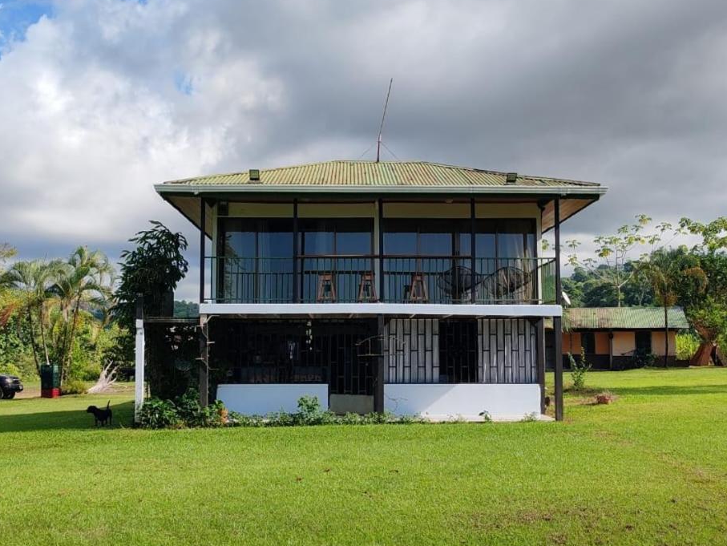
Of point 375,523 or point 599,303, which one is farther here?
point 599,303

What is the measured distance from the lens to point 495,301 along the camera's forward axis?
16.2 metres

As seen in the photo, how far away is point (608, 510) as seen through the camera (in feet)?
23.6

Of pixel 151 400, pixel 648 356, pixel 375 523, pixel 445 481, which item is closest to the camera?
pixel 375 523

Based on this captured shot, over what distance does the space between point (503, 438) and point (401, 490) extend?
4591 millimetres

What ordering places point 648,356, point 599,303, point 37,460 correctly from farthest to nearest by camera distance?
1. point 599,303
2. point 648,356
3. point 37,460

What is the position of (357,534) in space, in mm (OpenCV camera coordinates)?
(-50, 2377, 6467)

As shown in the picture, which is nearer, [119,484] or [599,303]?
[119,484]

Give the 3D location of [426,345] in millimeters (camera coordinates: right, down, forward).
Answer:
(1520, 1728, 16994)

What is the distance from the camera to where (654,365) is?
128ft

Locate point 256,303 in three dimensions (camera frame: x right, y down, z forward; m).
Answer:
(-2.32, 0.66, 15.36)

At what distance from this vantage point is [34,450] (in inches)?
473

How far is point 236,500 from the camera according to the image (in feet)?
25.6

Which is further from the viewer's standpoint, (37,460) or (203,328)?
(203,328)

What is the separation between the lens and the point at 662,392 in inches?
835

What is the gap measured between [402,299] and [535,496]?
9030mm

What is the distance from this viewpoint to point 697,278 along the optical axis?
3972cm

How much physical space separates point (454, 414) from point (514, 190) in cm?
505

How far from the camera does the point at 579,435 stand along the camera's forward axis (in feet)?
41.1

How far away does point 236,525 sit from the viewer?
6.79 metres

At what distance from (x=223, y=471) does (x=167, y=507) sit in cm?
212

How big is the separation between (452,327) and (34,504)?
11.0 m

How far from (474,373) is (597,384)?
10781 millimetres
